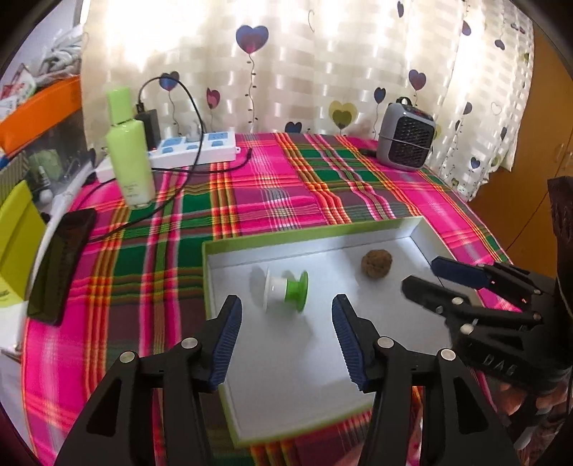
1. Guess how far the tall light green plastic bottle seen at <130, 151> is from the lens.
It's about 0.180 m away.
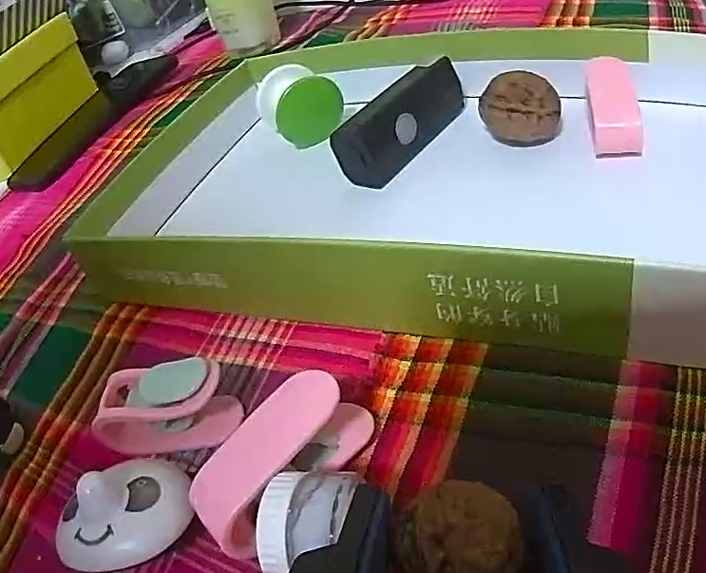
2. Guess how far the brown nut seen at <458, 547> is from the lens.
It's about 0.097 m away.
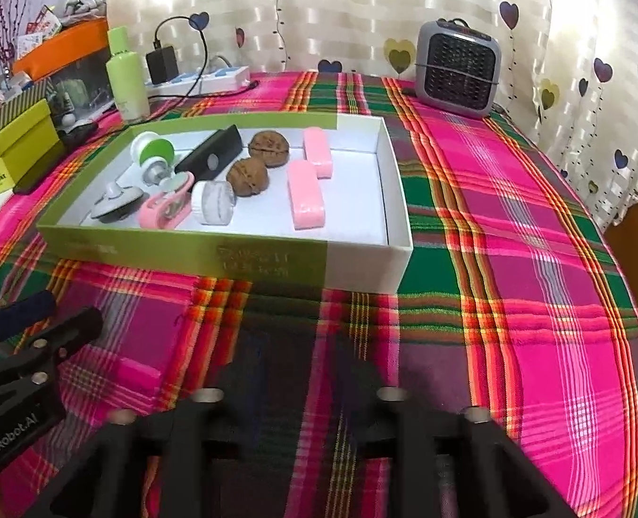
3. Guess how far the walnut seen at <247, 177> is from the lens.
It's about 0.179 m away.
